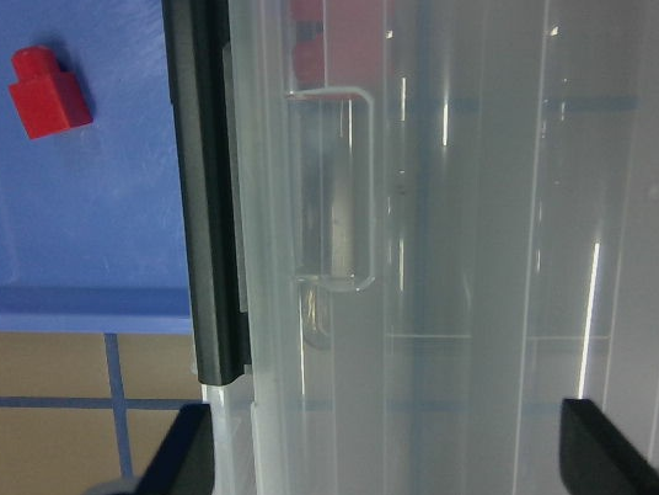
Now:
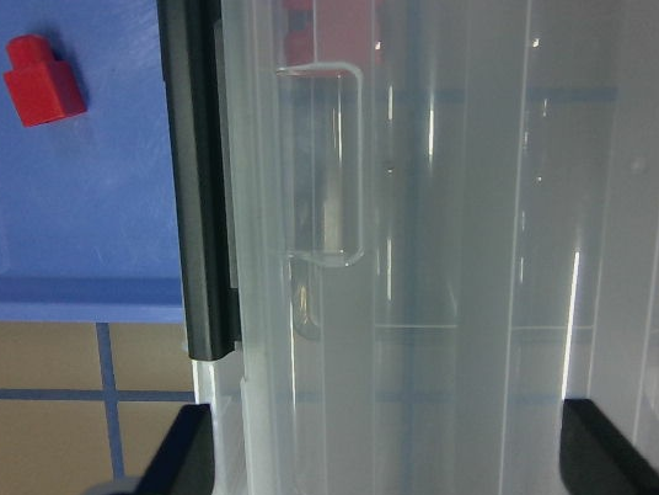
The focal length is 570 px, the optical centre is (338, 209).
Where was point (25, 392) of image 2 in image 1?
[35, 401]
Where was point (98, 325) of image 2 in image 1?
[107, 336]
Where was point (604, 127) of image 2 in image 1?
[622, 136]
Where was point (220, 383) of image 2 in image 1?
[230, 405]
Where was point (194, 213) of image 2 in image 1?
[203, 241]
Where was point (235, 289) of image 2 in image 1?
[245, 315]
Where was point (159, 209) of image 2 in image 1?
[167, 220]
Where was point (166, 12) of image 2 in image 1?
[172, 36]
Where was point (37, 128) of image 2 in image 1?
[44, 139]
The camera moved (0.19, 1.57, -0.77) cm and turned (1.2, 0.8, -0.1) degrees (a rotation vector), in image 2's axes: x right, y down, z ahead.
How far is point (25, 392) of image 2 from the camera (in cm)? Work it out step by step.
Match in image 1: (35, 401)
Lens distortion: small
Without the rotation = (35, 401) rotated by (-1.2, -0.8, 0.1) degrees = (22, 415)
Shift in y = 415 - 392 = 23 px
Pixels from centre = 415 - 209 = 206 px
Depth = (focal length · move down - pixels from centre · move ahead) / shift = (570 · 1.57 - 206 · (-0.77)) / 23 = (894.9 - (-158.62)) / 23 = 1053.52 / 23 = 45.8 cm
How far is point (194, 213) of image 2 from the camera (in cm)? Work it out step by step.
Match in image 1: (203, 241)
Lens distortion: small
Without the rotation = (203, 241) rotated by (-1.2, -0.8, 0.1) degrees = (194, 253)
Shift in y = 253 - 213 = 40 px
Pixels from centre = 253 - 209 = 44 px
Depth = (focal length · move down - pixels from centre · move ahead) / shift = (570 · 1.57 - 44 · (-0.77)) / 40 = (894.9 - (-33.88)) / 40 = 928.78 / 40 = 23.2 cm
